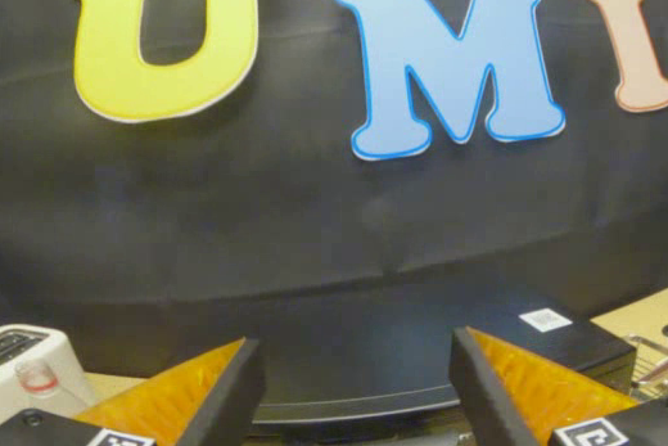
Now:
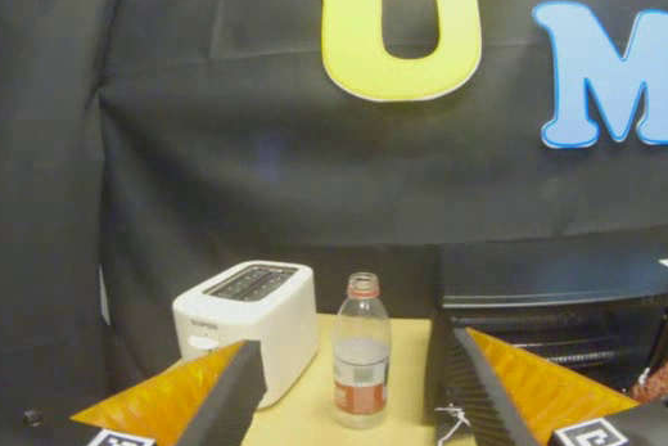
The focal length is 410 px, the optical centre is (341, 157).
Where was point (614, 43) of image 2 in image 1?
[446, 18]
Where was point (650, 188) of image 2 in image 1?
[513, 196]
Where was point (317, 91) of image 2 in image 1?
[77, 117]
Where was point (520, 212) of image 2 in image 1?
[333, 248]
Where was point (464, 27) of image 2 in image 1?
[237, 17]
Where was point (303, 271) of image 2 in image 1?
[55, 337]
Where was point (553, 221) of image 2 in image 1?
[380, 255]
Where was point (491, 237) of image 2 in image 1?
[299, 283]
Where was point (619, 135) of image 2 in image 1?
[462, 134]
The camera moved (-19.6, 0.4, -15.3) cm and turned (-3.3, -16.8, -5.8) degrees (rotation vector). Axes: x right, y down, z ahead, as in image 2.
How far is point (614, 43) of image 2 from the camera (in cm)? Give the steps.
In image 1: (446, 18)
Lens distortion: too large to triangulate
Depth by eye ≈ 68.6 cm
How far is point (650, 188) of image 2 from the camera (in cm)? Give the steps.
In image 1: (513, 196)
Lens distortion: too large to triangulate
Depth by eye ≈ 65.4 cm
